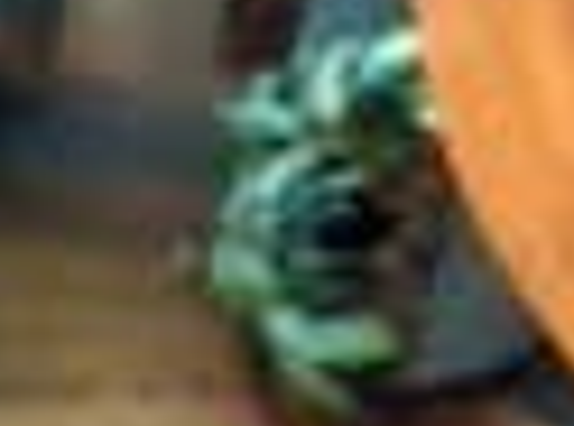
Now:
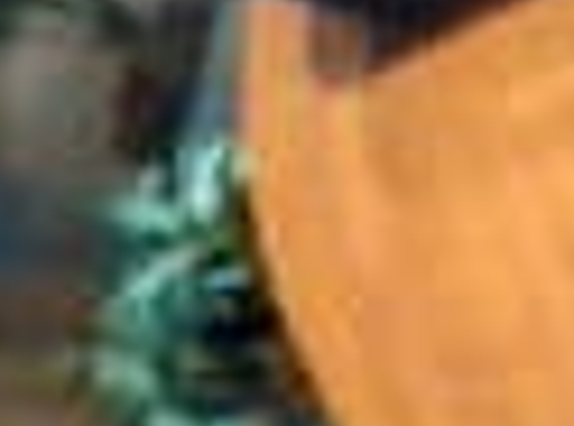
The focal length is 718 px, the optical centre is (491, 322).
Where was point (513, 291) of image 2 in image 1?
out of view
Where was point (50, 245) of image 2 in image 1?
[157, 149]
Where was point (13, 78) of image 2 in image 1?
out of view
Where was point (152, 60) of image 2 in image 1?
out of view
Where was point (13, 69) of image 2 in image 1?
out of view
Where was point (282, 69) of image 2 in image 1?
out of view
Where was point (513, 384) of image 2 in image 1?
out of view
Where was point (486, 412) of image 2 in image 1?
out of view
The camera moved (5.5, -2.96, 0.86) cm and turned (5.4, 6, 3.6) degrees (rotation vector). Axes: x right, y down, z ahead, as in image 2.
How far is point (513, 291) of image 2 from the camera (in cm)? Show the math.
In image 1: out of view, so can't triangulate
Depth: about 29.3 cm
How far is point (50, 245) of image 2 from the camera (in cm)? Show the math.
In image 1: (157, 149)
Lens distortion: too large to triangulate
Depth: about 194.9 cm
